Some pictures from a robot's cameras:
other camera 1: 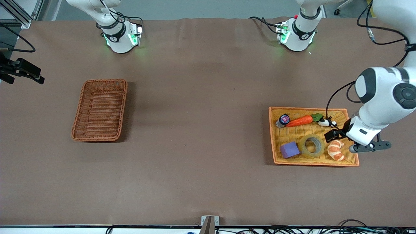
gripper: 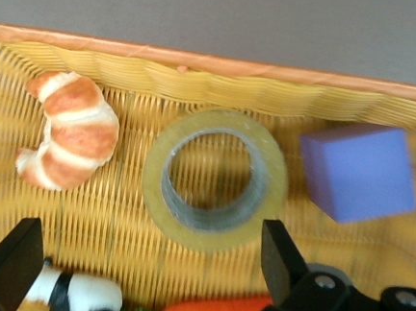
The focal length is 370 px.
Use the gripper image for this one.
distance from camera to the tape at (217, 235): 287 millimetres
